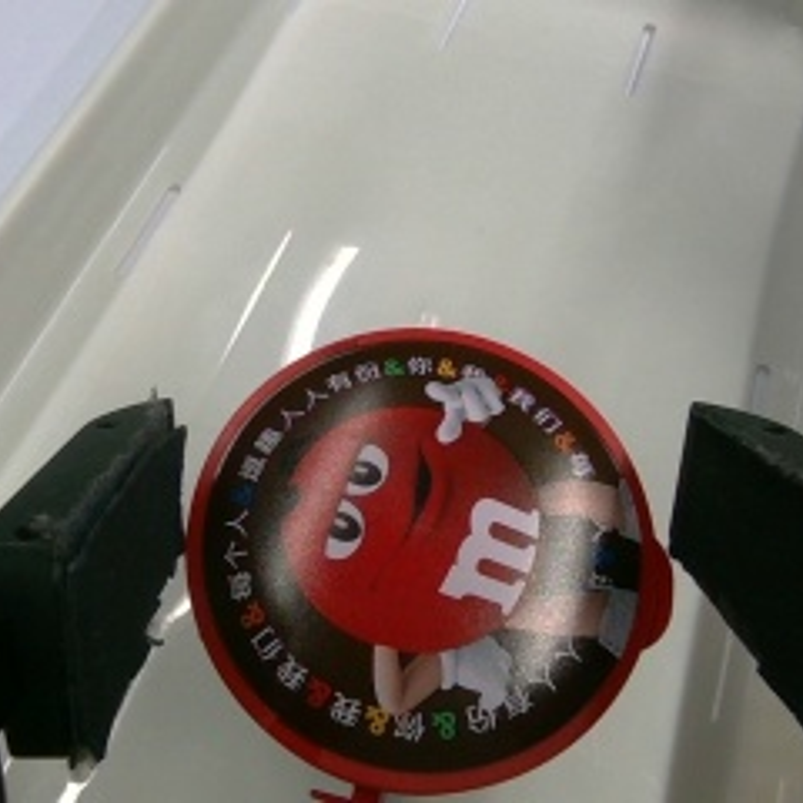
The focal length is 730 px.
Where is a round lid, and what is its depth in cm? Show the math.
Location: (429, 563)
Edge pixels: (255, 393), (588, 727)
Span in the image = sqrt((588 - 255)^2 + (727 - 393)^2) = 472 px
Actual span ≈ 5.7 cm
Depth = focal length * actual span / span in the image = 730 * 5.7 / 472 = 8.8 cm
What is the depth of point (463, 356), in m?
0.09
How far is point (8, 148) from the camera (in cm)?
24.1
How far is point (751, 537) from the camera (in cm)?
8.2
